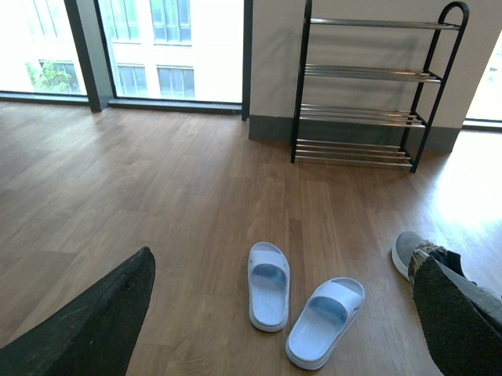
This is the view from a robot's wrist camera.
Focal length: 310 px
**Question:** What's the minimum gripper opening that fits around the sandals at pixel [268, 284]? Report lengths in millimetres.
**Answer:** 88 mm

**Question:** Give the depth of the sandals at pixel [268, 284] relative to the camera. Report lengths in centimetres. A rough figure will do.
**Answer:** 67 cm

